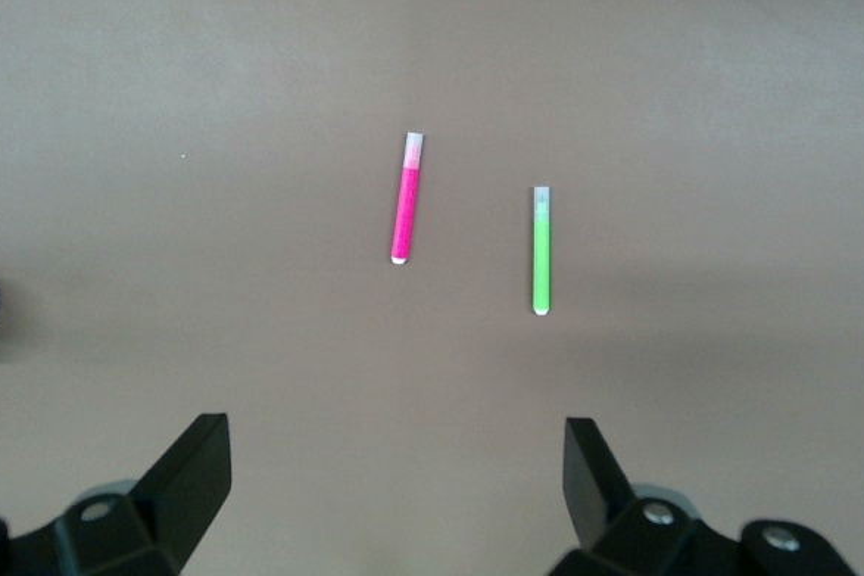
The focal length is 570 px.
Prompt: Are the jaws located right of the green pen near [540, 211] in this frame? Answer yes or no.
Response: no

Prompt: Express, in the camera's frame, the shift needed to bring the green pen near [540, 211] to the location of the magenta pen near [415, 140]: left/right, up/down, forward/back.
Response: left: 126 mm, up: 70 mm, back: 9 mm

